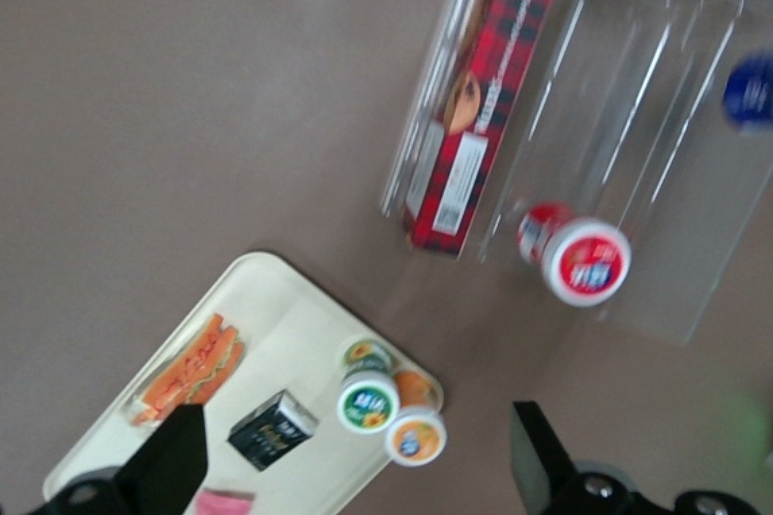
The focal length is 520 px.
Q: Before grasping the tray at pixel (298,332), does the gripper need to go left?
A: yes
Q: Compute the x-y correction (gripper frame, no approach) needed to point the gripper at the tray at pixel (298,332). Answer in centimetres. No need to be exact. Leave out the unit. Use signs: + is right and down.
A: [-9, 10]
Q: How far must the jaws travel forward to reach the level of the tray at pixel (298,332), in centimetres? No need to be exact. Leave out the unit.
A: 36
